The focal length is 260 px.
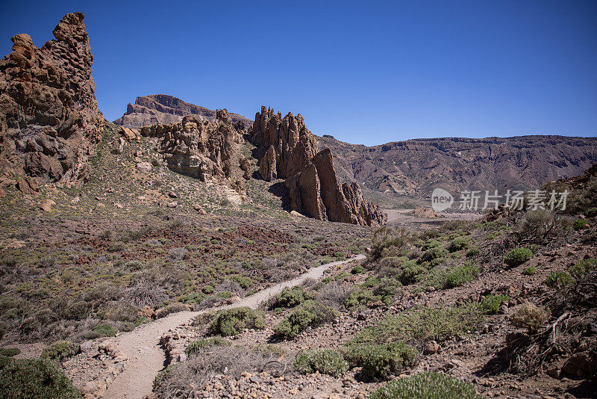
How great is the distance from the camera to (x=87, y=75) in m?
29.8

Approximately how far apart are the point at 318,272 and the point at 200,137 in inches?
1231

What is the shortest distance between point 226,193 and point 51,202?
19157 mm

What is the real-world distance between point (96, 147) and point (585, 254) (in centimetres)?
4146

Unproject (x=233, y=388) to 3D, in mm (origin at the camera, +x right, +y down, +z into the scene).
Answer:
(-1204, 3487, 4863)

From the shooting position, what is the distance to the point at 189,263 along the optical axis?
696 inches

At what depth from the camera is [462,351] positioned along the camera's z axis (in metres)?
4.82

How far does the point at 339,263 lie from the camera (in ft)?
67.7

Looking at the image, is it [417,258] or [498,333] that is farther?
[417,258]

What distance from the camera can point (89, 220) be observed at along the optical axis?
22250 millimetres

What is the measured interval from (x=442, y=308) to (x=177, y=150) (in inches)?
1487

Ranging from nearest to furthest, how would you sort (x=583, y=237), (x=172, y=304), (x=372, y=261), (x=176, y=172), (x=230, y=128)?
(x=583, y=237) → (x=172, y=304) → (x=372, y=261) → (x=176, y=172) → (x=230, y=128)

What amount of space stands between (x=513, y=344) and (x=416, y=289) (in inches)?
181

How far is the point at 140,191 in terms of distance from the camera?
101 feet

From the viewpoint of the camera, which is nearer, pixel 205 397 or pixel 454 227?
pixel 205 397

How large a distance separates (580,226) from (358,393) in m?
9.29

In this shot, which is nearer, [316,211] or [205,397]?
[205,397]

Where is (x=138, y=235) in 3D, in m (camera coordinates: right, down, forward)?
(-12.59, 2.85, 20.75)

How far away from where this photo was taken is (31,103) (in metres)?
23.5

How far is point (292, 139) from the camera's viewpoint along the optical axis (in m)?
50.1

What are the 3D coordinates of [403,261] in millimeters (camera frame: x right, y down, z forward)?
(5291, 3107, 13312)

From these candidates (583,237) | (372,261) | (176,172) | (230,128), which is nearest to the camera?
(583,237)

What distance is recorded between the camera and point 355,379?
4.90 metres
